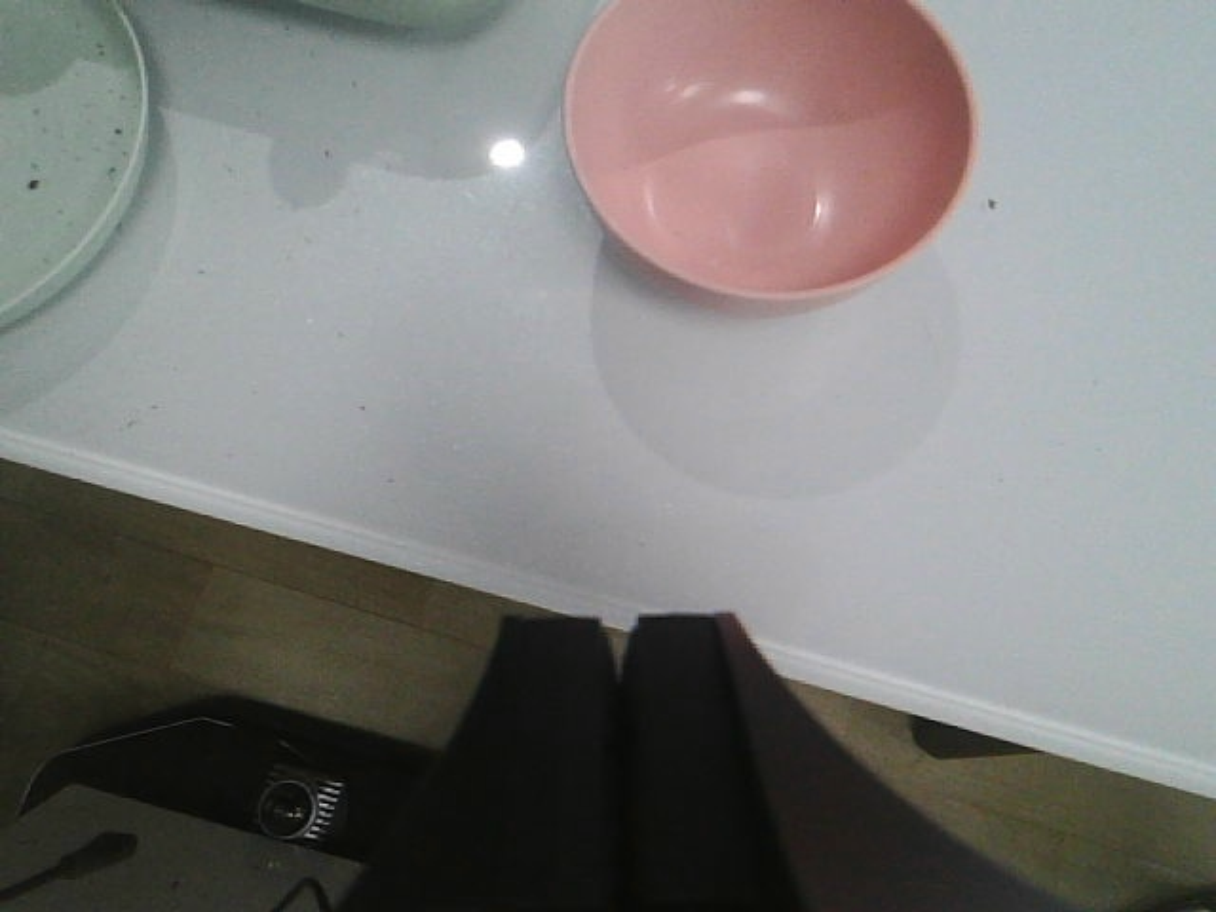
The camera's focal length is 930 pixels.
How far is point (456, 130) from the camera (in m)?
0.372
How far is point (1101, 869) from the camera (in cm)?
99.3
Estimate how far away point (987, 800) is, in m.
1.014
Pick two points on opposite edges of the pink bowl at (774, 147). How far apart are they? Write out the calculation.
Actual span ≈ 13.0 cm
Edge pixels: (569, 149), (971, 149)
Apparent span = 971 - 569 = 402 px
